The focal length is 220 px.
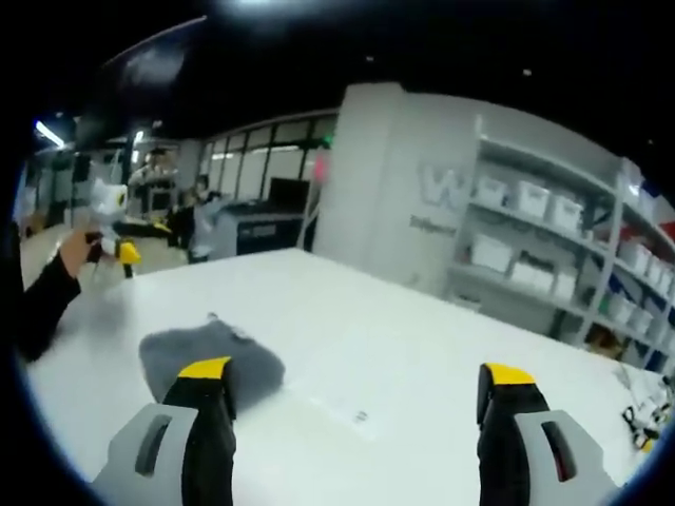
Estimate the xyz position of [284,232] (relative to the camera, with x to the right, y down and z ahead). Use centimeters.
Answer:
(-81.0, -35.8, 252.6)

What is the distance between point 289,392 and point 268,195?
4.173 m

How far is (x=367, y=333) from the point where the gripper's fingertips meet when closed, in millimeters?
381

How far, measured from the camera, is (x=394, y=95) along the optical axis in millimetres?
2042

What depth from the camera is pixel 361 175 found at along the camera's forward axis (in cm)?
241.9

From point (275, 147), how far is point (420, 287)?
356.5cm

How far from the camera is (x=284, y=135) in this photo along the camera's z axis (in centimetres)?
355.6

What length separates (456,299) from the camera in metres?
2.120

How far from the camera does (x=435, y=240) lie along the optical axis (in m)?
2.297

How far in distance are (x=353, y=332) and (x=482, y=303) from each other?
6.848 feet

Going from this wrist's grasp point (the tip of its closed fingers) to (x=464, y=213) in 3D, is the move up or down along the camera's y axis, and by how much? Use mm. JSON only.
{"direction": "up", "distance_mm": 437}

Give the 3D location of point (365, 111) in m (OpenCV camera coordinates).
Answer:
(0.144, -1.812, 2.225)

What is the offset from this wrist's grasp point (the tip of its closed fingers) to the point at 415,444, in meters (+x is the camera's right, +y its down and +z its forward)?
(0.074, 0.197, 0.098)

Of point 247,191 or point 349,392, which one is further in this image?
point 247,191

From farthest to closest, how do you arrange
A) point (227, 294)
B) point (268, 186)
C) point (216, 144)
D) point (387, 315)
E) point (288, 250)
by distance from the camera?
point (216, 144) > point (268, 186) > point (288, 250) > point (387, 315) > point (227, 294)

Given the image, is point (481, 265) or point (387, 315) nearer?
point (387, 315)

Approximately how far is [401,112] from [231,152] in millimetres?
4096

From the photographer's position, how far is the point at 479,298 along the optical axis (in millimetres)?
2066

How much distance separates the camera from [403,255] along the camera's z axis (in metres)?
2.482

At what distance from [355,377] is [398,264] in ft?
7.341

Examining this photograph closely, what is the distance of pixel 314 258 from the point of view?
0.969 metres

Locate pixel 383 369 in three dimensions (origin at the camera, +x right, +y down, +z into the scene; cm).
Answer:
(5.6, 20.0, 38.4)

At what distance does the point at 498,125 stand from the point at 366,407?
8.924 ft

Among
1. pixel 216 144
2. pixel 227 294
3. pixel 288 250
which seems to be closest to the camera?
pixel 227 294

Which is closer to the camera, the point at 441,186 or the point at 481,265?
the point at 481,265

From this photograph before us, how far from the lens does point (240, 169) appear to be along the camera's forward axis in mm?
4159

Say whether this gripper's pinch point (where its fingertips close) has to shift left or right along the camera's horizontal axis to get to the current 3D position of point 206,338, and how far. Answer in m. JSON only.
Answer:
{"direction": "left", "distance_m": 0.234}
